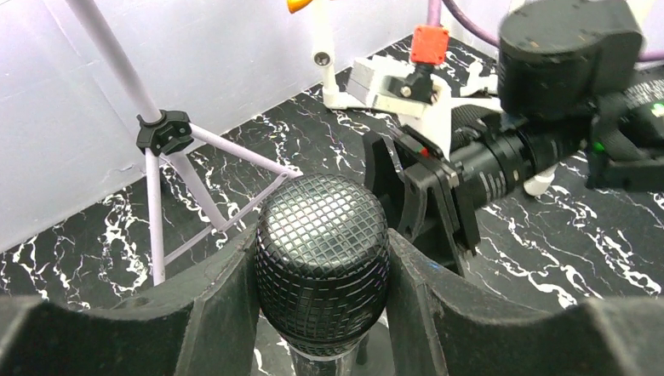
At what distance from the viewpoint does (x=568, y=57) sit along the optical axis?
7.66 inches

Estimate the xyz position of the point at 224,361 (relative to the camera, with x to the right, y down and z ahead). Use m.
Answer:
(-0.025, 0.040, 0.083)

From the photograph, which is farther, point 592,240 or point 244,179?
point 244,179

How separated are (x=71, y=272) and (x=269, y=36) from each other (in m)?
0.53

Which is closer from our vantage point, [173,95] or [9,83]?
[9,83]

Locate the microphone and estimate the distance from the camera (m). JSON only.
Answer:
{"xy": [319, 212], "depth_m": 0.117}

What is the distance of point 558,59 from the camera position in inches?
7.74

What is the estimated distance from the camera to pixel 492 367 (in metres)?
0.05

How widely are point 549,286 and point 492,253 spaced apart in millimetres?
86

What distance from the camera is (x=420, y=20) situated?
3.008ft

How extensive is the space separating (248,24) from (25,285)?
0.57 meters

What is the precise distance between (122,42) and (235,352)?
60.3 cm

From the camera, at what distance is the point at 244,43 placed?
671mm

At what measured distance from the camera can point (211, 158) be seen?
28.35 inches

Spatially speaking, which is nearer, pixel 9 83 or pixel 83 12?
pixel 83 12

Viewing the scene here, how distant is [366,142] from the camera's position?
28.0cm

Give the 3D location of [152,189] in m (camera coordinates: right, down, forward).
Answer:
(-0.199, 0.001, 0.405)

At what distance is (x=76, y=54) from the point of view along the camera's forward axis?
0.53 meters
